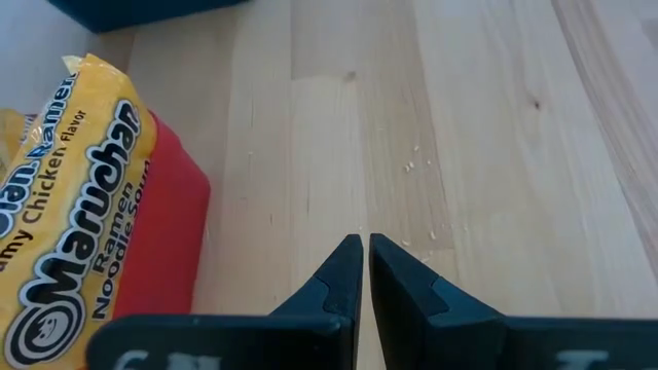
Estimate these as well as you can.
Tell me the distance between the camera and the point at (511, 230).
About 18.6 cm.
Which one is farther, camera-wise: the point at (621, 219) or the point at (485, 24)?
It would be the point at (485, 24).
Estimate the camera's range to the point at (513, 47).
That's 22.6 cm.
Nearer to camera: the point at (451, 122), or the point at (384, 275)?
I'd say the point at (384, 275).
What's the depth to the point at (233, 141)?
The camera is 23.4 cm from the point at (233, 141).
